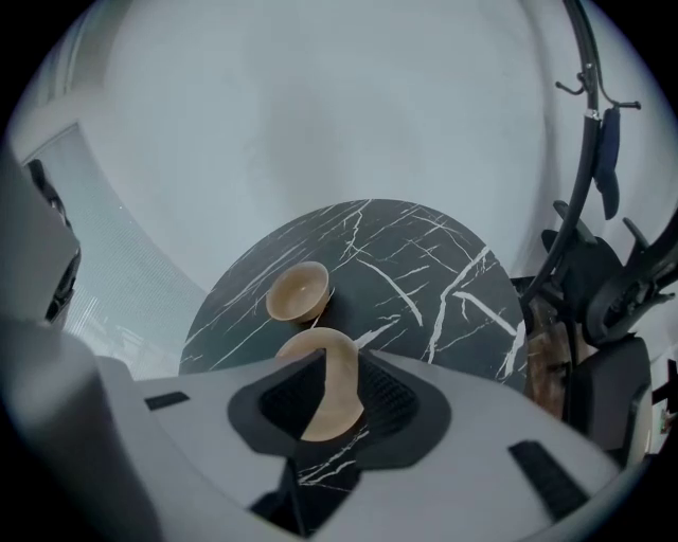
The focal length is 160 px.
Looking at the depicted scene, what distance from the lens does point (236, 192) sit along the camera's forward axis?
2.158ft

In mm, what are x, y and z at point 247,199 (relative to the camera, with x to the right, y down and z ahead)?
(-461, -353, 679)

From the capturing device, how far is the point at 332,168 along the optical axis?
546mm

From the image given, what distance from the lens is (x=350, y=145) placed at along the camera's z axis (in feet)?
1.561

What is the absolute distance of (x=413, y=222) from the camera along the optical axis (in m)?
0.353

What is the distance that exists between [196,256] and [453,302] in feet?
5.066

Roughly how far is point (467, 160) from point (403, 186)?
0.859ft

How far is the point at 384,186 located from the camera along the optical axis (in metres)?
0.561

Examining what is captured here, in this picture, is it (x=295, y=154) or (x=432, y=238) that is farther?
(x=295, y=154)

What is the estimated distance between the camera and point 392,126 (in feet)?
1.316

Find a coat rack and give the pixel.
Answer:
[594, 116]

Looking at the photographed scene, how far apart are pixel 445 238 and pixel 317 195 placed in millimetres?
523

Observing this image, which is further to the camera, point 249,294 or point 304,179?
point 304,179

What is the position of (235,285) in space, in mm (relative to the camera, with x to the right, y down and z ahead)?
(-337, 44, 454)

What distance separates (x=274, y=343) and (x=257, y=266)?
11.85 inches

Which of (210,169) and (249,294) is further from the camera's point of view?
(210,169)

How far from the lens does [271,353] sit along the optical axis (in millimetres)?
248

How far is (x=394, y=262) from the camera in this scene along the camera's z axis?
0.292 m
